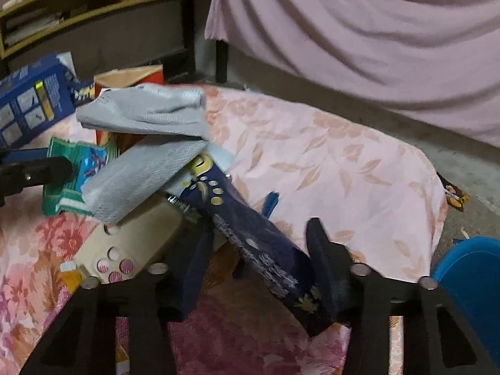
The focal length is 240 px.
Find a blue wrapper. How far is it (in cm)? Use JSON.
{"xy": [283, 266], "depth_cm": 9.1}
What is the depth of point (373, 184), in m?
0.19
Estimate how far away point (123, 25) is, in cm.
94.5
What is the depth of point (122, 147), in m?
0.16
